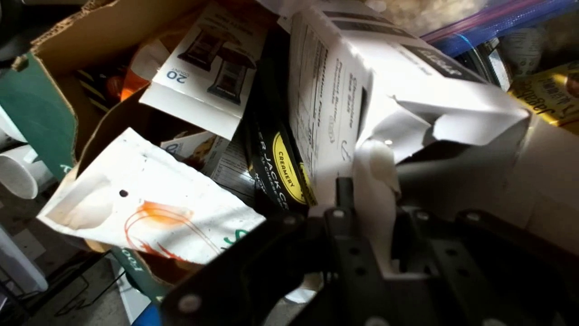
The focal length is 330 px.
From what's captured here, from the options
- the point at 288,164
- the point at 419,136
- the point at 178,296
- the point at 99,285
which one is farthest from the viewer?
the point at 99,285

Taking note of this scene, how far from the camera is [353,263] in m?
0.092

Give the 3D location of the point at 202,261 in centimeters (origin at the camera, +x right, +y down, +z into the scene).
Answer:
(-9.6, 10.4, 35.5)

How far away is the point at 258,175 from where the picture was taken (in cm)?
47.7

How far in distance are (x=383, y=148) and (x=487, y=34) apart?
186 millimetres

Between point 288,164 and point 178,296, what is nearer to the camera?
point 178,296

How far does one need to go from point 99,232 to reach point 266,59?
24.4 cm

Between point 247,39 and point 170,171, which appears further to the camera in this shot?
point 247,39

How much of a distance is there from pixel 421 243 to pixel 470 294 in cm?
2.5

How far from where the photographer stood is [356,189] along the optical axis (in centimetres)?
14.2

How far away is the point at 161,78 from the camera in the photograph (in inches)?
11.81

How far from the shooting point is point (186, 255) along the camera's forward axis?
34.8 cm

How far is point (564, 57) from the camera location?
0.339 metres

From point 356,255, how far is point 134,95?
250mm

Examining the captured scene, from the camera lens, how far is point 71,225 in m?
0.302

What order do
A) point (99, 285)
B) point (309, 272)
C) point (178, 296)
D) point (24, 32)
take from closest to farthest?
point (178, 296) → point (309, 272) → point (24, 32) → point (99, 285)

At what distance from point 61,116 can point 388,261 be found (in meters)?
0.382

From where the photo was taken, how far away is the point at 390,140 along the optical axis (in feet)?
0.489

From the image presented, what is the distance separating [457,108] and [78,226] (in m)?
0.322

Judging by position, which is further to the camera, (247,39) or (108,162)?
(247,39)

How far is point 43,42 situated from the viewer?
0.302m

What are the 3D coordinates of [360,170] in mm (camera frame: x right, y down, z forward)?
(30, 3, 144)

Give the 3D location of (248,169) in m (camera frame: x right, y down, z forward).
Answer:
(-0.067, 0.009, 0.513)
